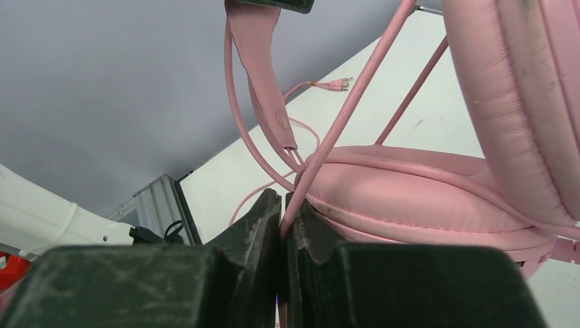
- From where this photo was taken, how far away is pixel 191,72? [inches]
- Estimated at 23.0 in.
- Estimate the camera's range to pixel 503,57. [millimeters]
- Close to 91 mm.
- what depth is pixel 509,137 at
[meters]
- Roughly 0.100 m.
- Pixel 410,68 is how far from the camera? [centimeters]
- That's 59.2 cm.
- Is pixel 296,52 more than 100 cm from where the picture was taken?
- no
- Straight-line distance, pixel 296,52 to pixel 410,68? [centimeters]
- Around 24.8 cm.
